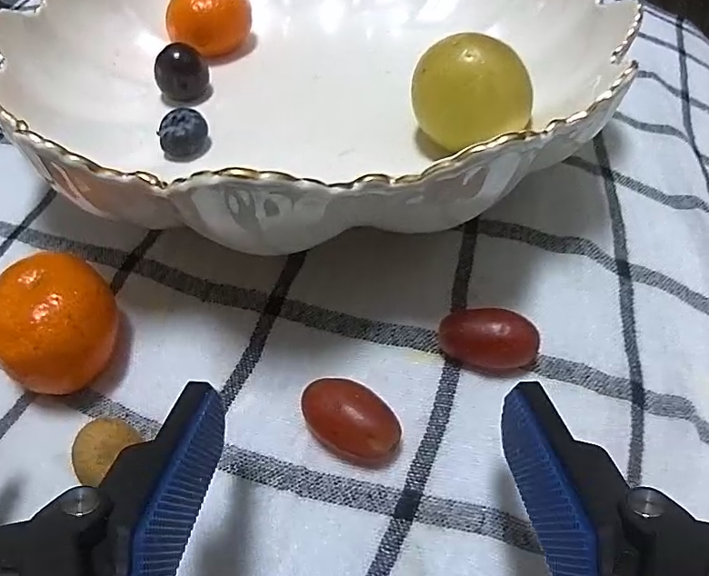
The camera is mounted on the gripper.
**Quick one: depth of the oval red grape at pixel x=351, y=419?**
About 14.3 centimeters.

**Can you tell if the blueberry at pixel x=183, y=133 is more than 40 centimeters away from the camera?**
No.

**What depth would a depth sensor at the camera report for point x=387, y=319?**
About 17.9 centimeters.

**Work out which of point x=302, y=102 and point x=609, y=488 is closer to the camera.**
Point x=609, y=488.

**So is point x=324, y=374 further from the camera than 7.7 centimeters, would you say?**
Yes.

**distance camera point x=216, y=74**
About 26.0 centimeters.

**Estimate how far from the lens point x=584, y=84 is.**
About 18.9 centimeters.

